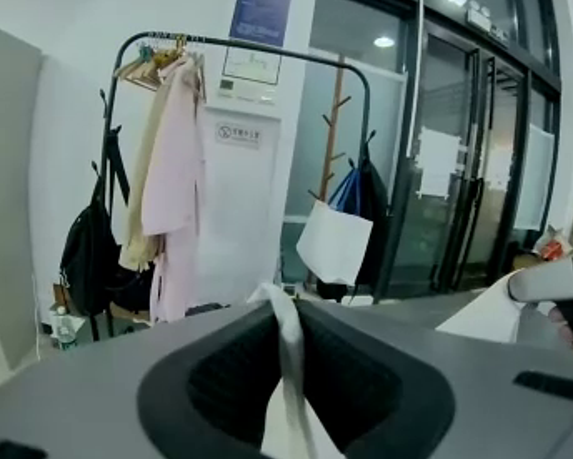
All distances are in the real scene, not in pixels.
Input: Find the distance between point (360,54) and point (430,113).
Output: ~0.78 m
Input: I'm wondering how far point (64,140) is from point (492,251).
Output: ~3.89 m
Input: Farther one, point (492,251) or point (100,27)?
Output: point (492,251)
Input: How much deeper does point (420,276) sit in the image than point (130,227)?
Output: ~1.60 m
Input: Any idea how far point (100,27) is from point (130,227)?
Output: ~1.21 m
Input: What's the camera depth reading for point (64,140)?
Output: ~1.06 m
